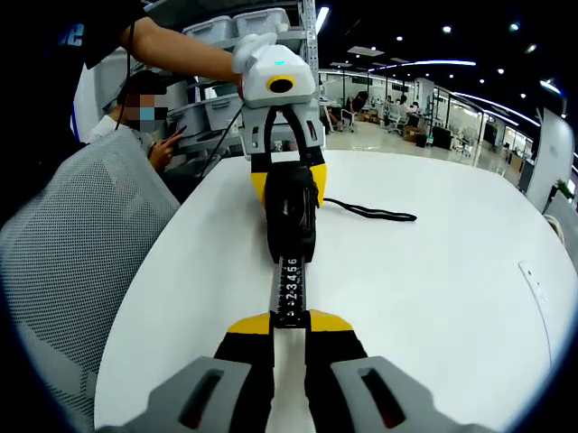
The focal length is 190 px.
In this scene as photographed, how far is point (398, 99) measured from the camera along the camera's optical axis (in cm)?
428.8

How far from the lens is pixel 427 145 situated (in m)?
3.474

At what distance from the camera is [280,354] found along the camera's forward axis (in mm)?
119

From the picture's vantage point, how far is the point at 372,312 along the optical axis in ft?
0.459

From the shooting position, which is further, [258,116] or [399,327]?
[258,116]

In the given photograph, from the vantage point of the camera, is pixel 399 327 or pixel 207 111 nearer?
pixel 399 327

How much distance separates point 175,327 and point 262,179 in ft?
0.569

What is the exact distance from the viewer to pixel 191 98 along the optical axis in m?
1.833

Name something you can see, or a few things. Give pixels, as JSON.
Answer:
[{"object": "black looped cord", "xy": [372, 214]}]

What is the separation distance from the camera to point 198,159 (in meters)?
1.583

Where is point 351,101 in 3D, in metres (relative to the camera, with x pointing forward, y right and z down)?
(4.375, 1.665, -3.417)

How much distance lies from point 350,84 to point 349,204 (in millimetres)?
6170

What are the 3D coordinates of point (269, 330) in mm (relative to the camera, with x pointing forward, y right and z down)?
(82, -11, 52)

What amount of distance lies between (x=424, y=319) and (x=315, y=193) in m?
0.158

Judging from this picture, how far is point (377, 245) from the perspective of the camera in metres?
0.202

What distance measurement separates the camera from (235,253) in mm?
207

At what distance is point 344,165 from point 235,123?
2.741 feet

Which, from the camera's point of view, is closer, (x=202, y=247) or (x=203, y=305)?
(x=203, y=305)
